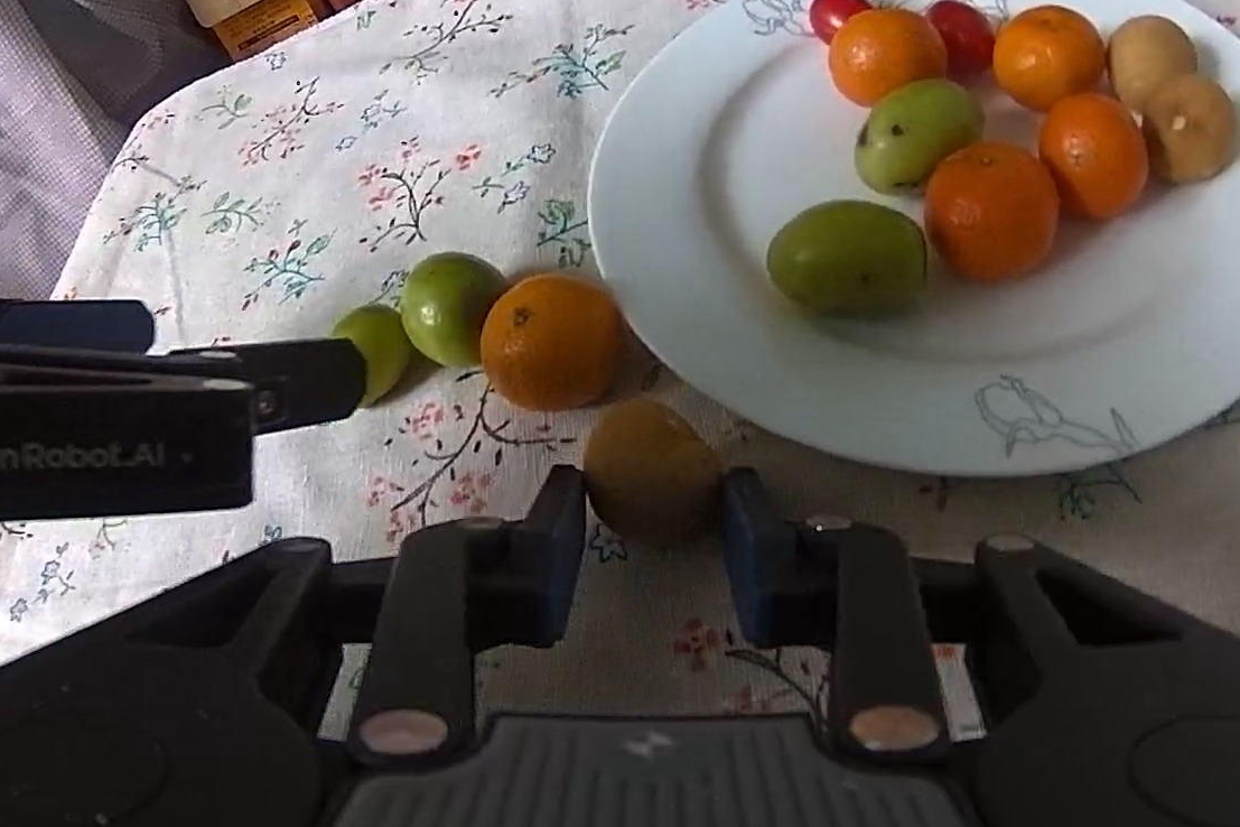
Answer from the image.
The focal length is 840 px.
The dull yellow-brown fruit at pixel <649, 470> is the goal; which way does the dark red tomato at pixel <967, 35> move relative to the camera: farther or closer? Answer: closer
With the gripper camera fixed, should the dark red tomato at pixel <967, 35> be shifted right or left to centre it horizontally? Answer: left
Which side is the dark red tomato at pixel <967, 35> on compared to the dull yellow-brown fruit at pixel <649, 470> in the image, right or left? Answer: right
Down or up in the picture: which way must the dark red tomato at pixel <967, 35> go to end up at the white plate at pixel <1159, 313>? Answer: down
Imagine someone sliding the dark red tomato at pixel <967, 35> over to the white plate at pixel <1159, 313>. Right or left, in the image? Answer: right
